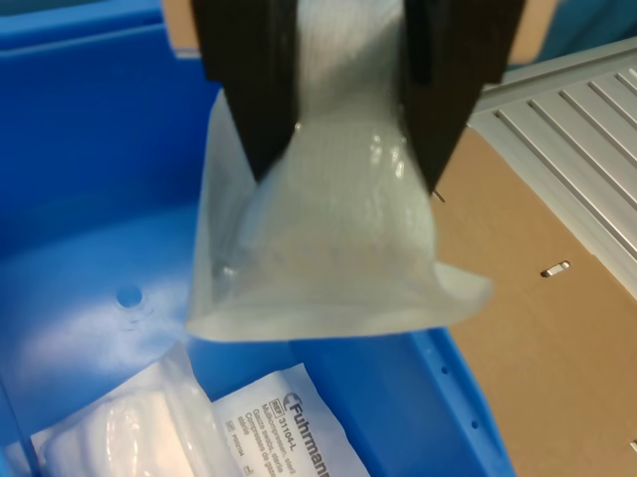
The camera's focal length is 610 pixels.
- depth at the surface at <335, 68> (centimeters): 10.7
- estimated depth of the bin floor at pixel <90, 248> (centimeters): 31.6
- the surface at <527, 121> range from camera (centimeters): 52.3
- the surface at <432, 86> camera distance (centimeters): 9.5
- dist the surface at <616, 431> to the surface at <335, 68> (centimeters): 33.3
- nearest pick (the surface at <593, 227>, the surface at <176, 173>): surface at <176, 173>
